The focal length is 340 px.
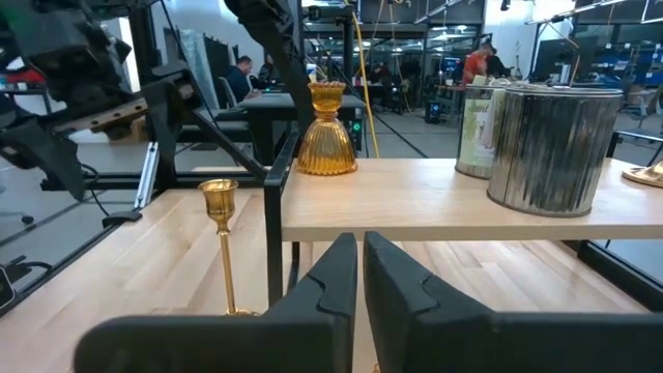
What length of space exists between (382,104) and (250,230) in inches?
154.12

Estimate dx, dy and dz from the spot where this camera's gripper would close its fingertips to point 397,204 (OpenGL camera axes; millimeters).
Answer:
(46, 5, -170)

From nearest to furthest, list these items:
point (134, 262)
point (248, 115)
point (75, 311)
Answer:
point (75, 311) → point (134, 262) → point (248, 115)

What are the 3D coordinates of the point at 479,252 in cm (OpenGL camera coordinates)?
(22.2, -9.5, -49.5)

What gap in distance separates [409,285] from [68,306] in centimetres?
45.8

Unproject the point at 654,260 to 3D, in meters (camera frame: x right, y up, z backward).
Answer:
(0.423, -0.094, -0.433)

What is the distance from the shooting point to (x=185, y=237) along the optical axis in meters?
0.54

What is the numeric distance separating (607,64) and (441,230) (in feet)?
14.58

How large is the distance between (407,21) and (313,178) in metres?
4.19

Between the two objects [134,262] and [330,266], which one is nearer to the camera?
[330,266]

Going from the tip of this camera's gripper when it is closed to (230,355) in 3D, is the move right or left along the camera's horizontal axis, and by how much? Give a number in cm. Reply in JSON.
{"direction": "left", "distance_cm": 2.1}

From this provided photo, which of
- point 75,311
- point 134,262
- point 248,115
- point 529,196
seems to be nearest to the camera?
point 529,196

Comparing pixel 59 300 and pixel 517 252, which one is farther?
pixel 517 252

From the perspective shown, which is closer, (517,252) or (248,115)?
(517,252)

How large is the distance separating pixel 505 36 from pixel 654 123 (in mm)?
1815

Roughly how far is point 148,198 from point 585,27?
4.42m

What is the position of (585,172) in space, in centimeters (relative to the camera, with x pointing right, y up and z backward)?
(18.9, 1.2, -24.5)

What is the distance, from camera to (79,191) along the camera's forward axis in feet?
0.94

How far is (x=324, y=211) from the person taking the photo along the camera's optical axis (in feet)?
0.87

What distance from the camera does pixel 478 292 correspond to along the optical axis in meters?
0.41

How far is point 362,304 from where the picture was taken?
1.259 ft

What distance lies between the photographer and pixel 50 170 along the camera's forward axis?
290mm

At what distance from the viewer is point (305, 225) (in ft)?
0.79

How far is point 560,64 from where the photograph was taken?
11.306ft

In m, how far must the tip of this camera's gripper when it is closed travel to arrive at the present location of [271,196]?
0.14

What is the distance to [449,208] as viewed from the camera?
10.62 inches

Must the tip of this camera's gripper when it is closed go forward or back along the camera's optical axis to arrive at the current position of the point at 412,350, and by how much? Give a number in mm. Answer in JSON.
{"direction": "back", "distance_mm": 45}
